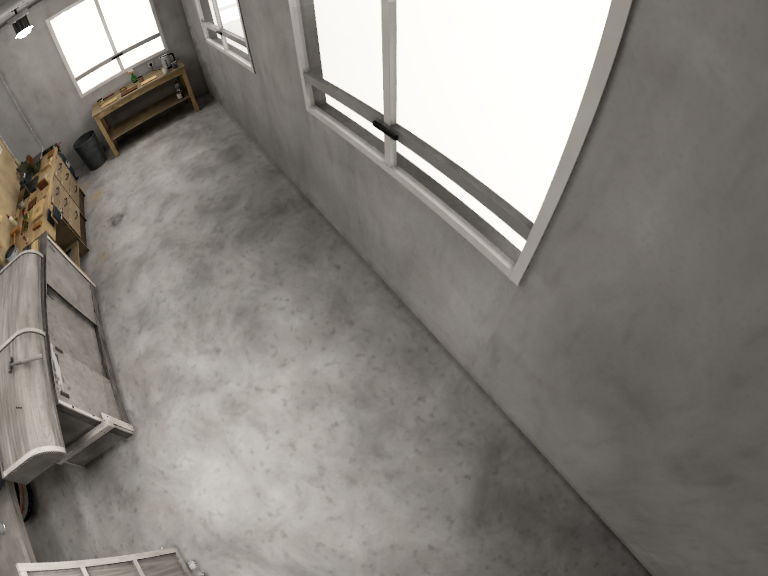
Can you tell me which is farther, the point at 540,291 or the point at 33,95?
the point at 33,95

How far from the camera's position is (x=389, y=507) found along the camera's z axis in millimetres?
1981

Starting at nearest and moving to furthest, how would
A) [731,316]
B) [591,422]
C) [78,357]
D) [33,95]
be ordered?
[731,316]
[591,422]
[78,357]
[33,95]

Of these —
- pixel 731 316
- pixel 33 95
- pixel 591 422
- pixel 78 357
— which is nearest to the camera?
pixel 731 316

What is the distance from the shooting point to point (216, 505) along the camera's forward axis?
1.95 metres

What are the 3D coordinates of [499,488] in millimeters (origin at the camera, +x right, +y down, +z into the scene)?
(740, 1285, 2013)

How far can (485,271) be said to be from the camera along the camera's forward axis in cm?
163.4

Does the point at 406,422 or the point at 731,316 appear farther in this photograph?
the point at 406,422

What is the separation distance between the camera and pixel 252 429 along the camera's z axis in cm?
225.0

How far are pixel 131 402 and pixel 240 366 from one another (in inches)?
40.22

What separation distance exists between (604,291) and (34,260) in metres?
3.56

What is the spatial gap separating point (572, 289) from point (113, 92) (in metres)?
6.09

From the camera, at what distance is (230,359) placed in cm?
252.6

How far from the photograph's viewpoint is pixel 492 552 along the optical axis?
70.32 inches

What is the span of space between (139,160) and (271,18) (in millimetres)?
3372

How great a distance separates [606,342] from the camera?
1.17 m

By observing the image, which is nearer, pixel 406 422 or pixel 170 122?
pixel 406 422

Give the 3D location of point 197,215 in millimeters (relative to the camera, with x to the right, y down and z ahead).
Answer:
(-1906, -741, 3342)

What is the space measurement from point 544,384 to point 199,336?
247.1cm

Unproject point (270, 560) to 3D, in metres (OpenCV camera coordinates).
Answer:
(-0.716, 1.720, 1.774)

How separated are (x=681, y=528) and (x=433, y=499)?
59.04 inches

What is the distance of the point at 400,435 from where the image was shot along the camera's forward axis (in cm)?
223.3

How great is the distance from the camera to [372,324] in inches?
105.06
